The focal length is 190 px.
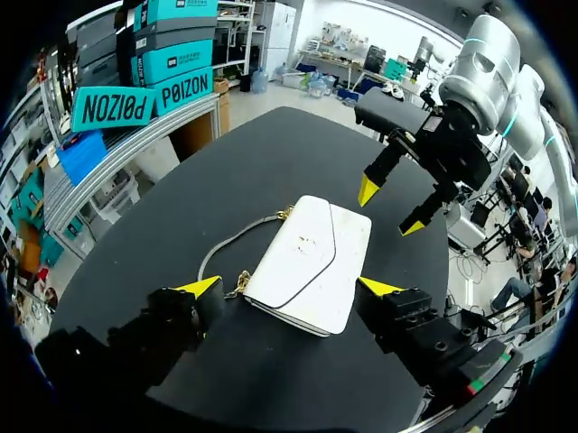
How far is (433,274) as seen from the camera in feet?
1.052

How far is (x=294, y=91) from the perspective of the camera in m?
3.290

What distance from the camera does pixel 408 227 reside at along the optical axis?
9.93 inches

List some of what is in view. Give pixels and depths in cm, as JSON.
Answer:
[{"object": "bag", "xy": [307, 262], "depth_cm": 25.6}]

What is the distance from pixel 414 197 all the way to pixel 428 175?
0.215 m

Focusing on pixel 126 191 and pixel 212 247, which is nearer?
pixel 212 247

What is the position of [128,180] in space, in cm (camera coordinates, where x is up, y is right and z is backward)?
(19.6, -90.8, -79.2)

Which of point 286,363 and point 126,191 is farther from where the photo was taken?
point 126,191

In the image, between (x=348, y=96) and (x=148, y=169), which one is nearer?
(x=148, y=169)

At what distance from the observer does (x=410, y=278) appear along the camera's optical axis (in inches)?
12.27

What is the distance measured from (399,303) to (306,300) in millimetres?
172

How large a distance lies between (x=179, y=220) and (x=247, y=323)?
22.6 cm

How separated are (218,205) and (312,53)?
4791 mm

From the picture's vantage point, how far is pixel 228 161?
1.467 ft

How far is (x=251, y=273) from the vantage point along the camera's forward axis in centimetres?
28.7

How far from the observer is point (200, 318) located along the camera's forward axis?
3.03 inches

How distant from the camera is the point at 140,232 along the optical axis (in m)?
0.294

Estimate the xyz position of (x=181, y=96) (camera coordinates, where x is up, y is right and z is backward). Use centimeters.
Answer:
(55.0, -49.8, -65.9)
